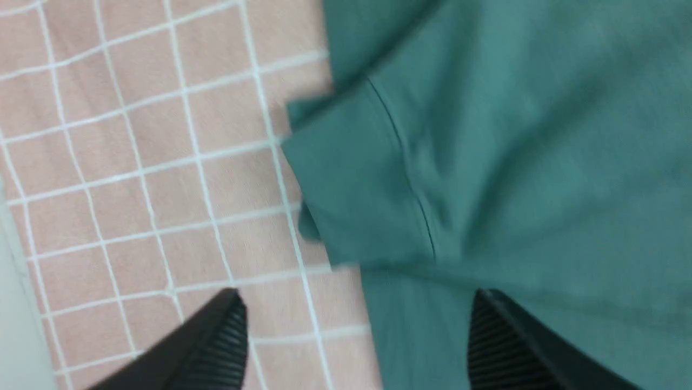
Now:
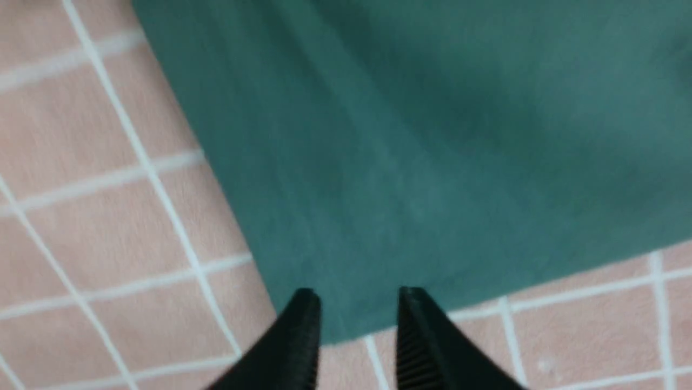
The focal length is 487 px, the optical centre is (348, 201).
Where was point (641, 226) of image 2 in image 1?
out of view
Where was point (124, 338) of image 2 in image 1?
out of view
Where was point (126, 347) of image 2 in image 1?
out of view
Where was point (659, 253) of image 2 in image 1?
out of view
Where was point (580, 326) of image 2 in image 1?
out of view
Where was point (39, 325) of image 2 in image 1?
out of view
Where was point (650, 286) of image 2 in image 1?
out of view
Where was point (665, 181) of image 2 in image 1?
out of view
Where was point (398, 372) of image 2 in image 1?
on the gripper
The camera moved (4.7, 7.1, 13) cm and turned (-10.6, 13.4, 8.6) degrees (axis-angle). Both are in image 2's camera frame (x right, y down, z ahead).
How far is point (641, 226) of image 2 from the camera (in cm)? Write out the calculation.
In image 1: out of view, so can't triangulate
Estimated depth: about 14.6 cm
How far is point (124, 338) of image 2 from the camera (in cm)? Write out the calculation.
In image 1: out of view, so can't triangulate
Estimated depth: about 18.1 cm
